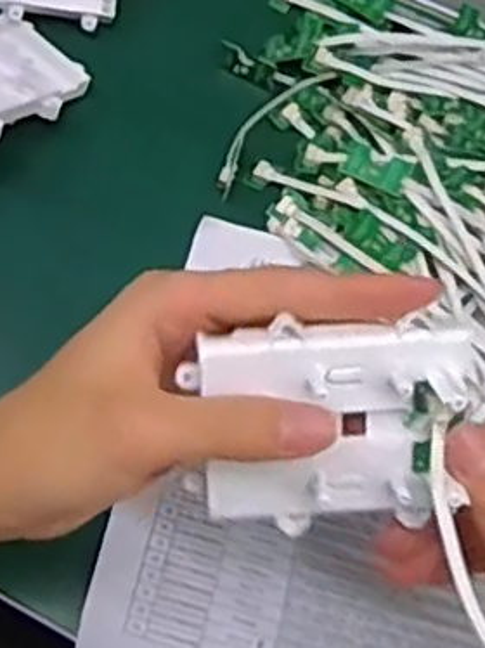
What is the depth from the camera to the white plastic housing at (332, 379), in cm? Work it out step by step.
Edges: (174, 377), (468, 377)
Real span across the line of sight ≈ 9.1 cm
Span in the image = 468 − 174 = 294 px
Focal length ≈ 1010 px
Distance from the camera = focal length × real span ÷ span in the image = 1010 × 9.1 ÷ 294 = 31.3 cm
